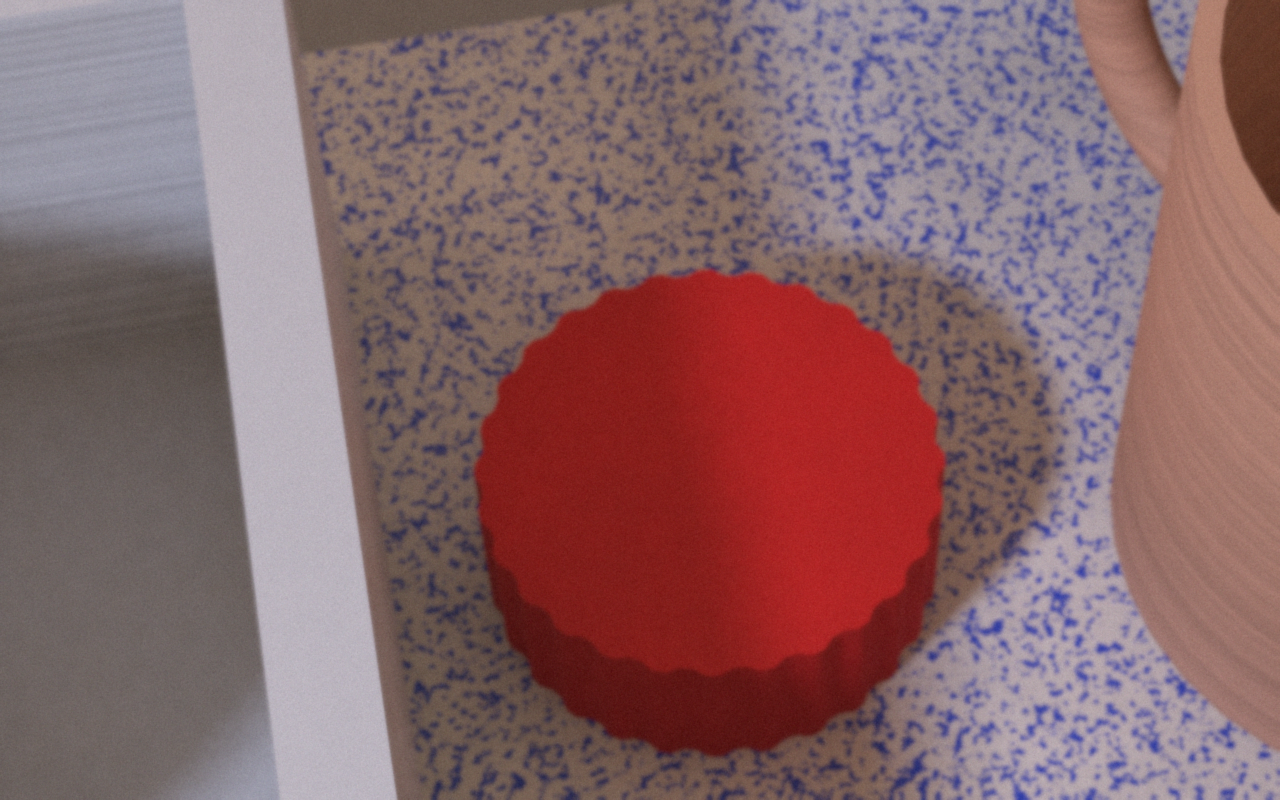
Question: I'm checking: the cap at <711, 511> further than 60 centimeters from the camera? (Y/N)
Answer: N

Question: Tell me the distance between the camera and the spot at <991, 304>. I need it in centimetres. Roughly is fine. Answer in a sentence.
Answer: The camera is separated from the spot at <991, 304> by 43 centimeters.

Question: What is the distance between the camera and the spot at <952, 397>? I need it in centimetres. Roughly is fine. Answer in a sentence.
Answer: Looking through the camera, the spot at <952, 397> is about 42 centimeters away.

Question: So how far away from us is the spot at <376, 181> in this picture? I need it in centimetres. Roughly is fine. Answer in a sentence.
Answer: The camera is separated from the spot at <376, 181> by 45 centimeters.

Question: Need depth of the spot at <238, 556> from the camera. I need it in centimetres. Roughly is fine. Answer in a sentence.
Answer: The spot at <238, 556> lies at roughly 41 centimeters from the camera.

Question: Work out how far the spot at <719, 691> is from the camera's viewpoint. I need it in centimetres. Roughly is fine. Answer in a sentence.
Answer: The camera sees the spot at <719, 691> at a depth of 38 centimeters.

